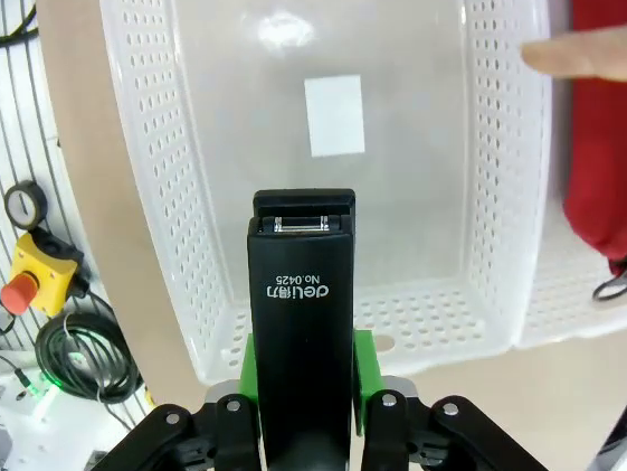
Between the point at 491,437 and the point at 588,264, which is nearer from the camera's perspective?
the point at 491,437

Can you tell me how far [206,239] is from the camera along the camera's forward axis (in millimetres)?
275

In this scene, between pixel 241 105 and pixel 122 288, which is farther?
pixel 122 288

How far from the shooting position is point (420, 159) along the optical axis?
267mm

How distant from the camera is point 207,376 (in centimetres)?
25.2

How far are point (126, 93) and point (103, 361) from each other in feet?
1.480

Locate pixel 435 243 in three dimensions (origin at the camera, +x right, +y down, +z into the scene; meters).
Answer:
(0.091, 0.006, 0.294)

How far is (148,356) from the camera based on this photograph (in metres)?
0.338

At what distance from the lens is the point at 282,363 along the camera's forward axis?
0.332 feet

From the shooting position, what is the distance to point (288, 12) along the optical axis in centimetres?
22.3

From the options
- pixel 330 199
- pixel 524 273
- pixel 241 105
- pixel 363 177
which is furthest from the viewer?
pixel 363 177

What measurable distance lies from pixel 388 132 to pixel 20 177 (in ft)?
1.402

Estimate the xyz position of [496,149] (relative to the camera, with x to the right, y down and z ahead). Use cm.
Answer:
(11.4, -5.4, 23.2)

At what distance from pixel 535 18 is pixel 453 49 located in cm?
7.6

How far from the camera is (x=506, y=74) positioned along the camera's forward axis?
20.2 centimetres

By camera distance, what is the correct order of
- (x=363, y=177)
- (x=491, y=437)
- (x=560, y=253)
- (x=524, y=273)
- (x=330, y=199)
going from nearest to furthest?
(x=491, y=437) < (x=330, y=199) < (x=524, y=273) < (x=363, y=177) < (x=560, y=253)

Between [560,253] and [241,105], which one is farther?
[560,253]

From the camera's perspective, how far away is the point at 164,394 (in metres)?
0.360

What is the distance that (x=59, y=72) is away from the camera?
232 mm

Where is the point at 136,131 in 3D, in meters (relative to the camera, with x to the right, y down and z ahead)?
(-0.089, -0.053, 0.188)

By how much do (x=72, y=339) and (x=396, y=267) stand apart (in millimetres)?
443

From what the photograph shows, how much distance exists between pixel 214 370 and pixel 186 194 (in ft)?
0.386

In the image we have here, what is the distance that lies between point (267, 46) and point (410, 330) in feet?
0.686
